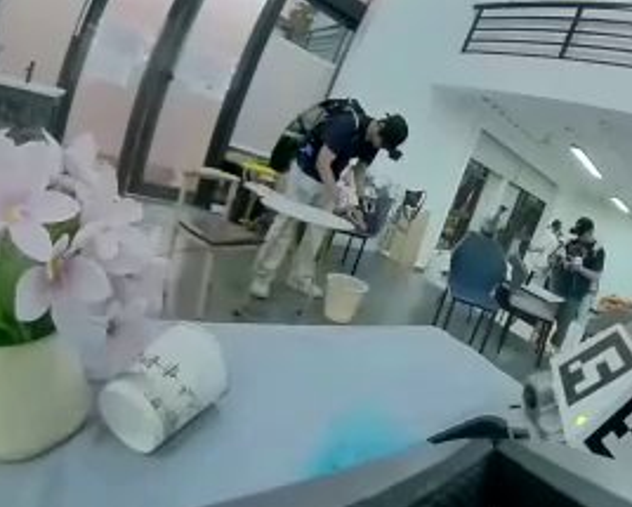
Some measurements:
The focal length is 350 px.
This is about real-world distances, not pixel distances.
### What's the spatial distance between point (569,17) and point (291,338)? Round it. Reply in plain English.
Around 445 centimetres, point to point.

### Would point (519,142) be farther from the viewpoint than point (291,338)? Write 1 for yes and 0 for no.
1

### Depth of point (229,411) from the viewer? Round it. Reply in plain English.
About 33 centimetres.

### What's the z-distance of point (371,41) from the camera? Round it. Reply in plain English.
378 centimetres or so.

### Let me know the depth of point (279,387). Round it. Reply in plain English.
The depth is 38 centimetres.

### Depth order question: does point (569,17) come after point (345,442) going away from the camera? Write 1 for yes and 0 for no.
1

